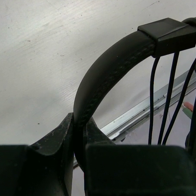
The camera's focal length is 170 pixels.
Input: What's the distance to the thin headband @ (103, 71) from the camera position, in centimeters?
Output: 9.8 cm
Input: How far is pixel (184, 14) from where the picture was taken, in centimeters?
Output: 34.8 cm
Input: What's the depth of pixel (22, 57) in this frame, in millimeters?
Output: 263 mm
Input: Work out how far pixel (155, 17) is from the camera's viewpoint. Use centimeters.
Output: 32.8 cm
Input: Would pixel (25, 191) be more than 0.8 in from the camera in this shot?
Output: Yes
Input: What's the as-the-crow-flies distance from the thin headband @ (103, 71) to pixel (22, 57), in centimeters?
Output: 21.2 cm
